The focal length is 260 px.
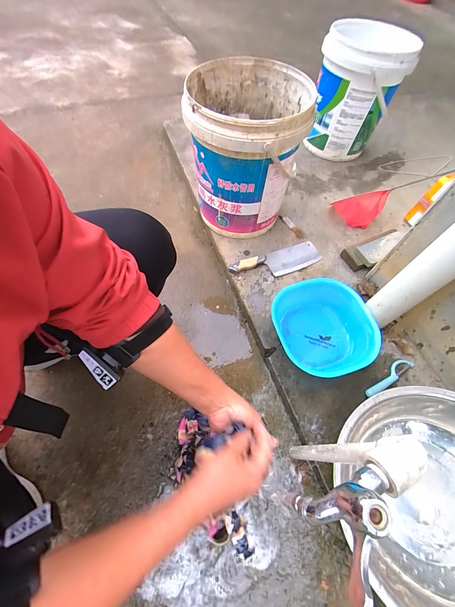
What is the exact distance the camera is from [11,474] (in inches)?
20.14

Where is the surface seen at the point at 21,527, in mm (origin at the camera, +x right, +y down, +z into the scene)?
(-210, 228, 262)

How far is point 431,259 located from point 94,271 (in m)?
0.559

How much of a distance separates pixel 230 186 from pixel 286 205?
1.082 ft

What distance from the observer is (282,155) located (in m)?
0.588

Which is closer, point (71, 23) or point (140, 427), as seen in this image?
point (140, 427)

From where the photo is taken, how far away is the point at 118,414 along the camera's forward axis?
1.998 feet

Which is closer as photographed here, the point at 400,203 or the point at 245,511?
the point at 245,511

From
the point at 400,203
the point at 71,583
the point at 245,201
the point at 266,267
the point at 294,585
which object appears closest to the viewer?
the point at 71,583

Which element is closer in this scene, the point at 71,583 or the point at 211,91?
the point at 71,583

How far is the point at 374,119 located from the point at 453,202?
620 millimetres

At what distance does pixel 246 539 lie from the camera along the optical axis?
0.529 meters

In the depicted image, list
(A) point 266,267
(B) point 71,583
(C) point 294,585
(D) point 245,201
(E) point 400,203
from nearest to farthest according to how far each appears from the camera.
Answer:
(B) point 71,583 → (C) point 294,585 → (D) point 245,201 → (A) point 266,267 → (E) point 400,203

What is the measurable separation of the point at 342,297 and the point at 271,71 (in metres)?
0.618

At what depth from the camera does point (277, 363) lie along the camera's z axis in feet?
2.108

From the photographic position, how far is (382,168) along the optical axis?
3.348 feet

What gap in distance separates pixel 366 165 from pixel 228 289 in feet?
2.587

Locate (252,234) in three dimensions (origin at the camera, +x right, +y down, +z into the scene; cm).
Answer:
(7.7, -21.9, 81.0)

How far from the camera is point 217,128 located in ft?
1.785

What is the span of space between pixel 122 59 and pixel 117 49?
154 mm

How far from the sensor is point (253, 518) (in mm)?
551

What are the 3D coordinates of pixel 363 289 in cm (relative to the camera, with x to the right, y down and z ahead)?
(38.9, -4.0, 73.2)

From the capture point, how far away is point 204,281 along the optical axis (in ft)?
2.687
